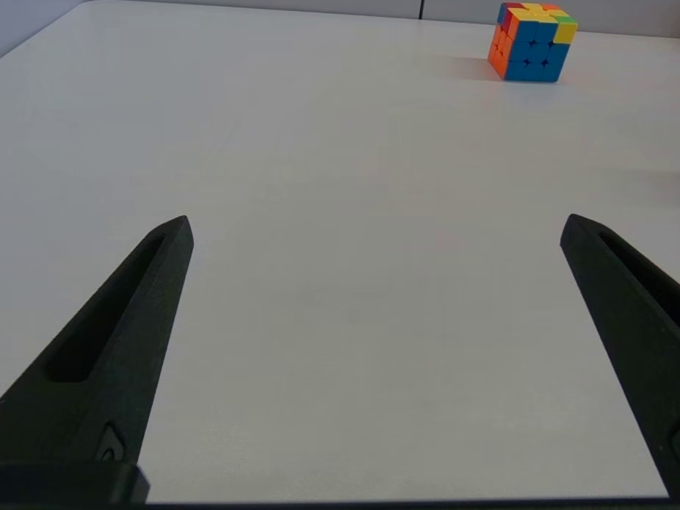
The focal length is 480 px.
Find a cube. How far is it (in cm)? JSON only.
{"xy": [534, 29], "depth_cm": 42.4}
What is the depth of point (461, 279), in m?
0.252
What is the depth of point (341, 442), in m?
0.183
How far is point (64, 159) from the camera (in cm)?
31.9
